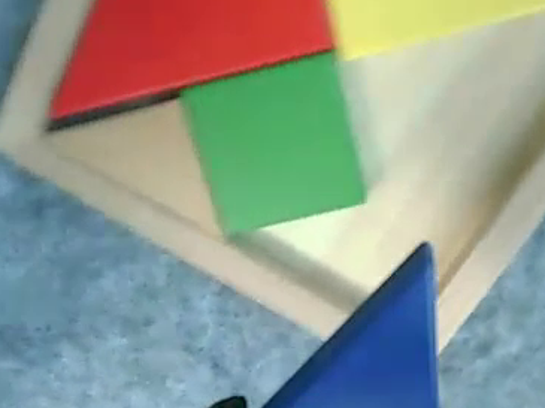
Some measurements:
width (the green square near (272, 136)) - 1.4in
